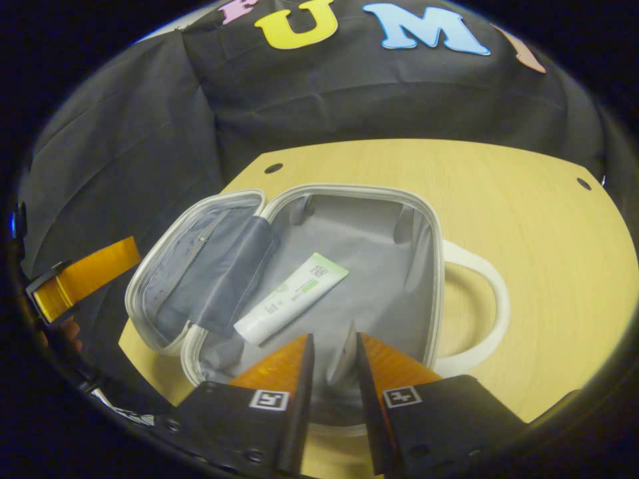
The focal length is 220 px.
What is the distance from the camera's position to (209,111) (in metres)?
0.717

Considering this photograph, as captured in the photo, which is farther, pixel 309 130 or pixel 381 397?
pixel 309 130

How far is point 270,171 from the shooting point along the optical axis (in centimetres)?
55.0

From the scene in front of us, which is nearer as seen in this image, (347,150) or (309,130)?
(347,150)

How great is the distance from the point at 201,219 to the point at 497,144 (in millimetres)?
868

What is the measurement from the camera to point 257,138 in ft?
2.667

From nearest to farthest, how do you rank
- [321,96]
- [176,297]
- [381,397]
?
[381,397] → [176,297] → [321,96]

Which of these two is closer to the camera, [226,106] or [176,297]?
[176,297]

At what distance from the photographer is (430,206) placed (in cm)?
19.5

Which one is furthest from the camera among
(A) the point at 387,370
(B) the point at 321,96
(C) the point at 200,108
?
(C) the point at 200,108

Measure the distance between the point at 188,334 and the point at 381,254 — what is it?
250mm

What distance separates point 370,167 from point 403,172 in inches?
2.95

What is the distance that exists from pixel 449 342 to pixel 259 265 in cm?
23.7

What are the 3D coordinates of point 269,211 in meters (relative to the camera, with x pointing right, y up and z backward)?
(-0.065, 0.042, -0.270)

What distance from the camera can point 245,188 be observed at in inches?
20.39

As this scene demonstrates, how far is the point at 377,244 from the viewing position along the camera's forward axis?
0.267 metres

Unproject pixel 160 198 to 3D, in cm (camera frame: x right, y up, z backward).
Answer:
(-80.6, 23.9, -83.1)

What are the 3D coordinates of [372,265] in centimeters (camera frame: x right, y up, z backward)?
(6.4, -3.5, -24.9)

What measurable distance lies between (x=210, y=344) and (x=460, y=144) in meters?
0.673

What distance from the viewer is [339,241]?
28.5 centimetres

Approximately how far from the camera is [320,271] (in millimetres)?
242

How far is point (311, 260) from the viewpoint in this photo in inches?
10.20
